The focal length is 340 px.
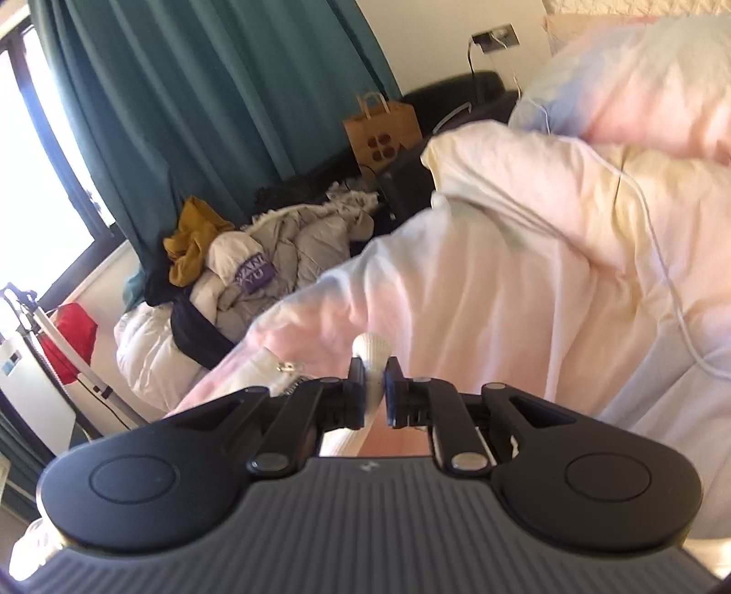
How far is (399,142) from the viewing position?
4.189 feet

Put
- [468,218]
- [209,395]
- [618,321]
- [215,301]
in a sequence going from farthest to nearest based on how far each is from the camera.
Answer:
[215,301] → [468,218] → [209,395] → [618,321]

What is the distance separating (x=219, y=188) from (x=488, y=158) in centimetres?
111.3

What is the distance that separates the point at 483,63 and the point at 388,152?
0.548 metres

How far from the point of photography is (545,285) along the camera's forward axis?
29.3 centimetres

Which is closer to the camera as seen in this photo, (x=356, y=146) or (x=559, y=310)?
(x=559, y=310)

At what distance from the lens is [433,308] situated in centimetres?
30.6

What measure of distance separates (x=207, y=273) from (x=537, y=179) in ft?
2.806

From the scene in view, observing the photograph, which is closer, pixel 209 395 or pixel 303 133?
pixel 209 395

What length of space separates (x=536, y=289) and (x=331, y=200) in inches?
38.86

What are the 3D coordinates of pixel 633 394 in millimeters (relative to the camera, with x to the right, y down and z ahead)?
(187, 80, 183)

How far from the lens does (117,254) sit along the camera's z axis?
3.628ft

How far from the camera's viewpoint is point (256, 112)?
1.219m

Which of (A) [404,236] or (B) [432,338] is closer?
(B) [432,338]

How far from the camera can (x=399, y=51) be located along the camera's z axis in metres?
1.361

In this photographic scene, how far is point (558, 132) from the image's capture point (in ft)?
1.518

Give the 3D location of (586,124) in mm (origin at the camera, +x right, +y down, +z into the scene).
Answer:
(327, -244, 405)

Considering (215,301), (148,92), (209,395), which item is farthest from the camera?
(148,92)

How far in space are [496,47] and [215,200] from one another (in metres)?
1.233

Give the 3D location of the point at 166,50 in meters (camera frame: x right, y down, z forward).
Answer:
(-0.840, -0.952, 0.949)

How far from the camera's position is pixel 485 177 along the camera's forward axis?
1.482 ft

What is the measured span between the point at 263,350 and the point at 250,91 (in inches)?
49.17

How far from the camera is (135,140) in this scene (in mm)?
953
